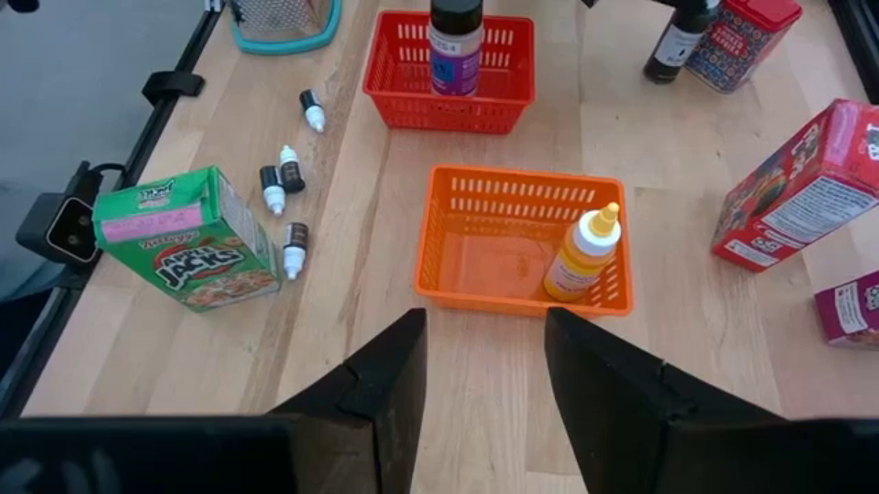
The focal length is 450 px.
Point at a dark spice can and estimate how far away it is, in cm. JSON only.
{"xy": [456, 40], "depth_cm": 37.8}
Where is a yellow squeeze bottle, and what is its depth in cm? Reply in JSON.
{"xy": [584, 254], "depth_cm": 29.1}
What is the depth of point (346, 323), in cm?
35.8
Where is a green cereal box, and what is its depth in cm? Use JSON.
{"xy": [186, 247], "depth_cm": 28.3}
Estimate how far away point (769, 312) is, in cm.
36.1
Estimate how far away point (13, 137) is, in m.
1.49
